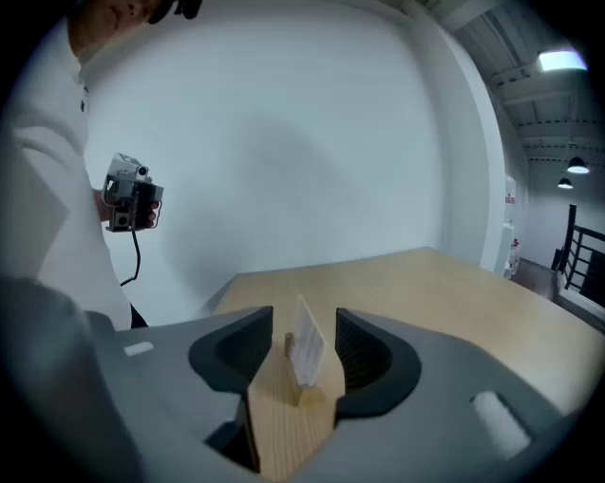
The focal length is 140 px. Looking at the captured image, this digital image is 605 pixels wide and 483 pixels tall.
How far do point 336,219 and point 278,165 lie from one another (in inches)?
11.60

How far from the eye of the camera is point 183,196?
0.45 metres

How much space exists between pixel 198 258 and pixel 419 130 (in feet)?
3.93

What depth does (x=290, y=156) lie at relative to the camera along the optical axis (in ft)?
1.53

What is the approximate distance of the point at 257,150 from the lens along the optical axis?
0.45 meters

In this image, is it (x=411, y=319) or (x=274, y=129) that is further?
(x=274, y=129)

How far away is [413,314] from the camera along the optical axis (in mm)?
267

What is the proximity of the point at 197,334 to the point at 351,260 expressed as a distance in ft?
1.96

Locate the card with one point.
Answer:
(306, 345)

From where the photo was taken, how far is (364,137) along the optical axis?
47.8 cm

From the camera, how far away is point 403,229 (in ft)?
1.96

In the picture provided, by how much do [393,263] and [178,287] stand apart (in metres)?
0.95

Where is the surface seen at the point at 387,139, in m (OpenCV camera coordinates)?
(0.367, -0.441, 0.490)

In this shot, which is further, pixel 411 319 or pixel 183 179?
pixel 183 179

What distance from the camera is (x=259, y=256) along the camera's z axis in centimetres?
53.9

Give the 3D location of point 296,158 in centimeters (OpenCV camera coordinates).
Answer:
(-2.1, -29.7, 47.2)

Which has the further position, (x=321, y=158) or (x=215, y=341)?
(x=321, y=158)

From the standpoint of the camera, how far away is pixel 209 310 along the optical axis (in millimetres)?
566
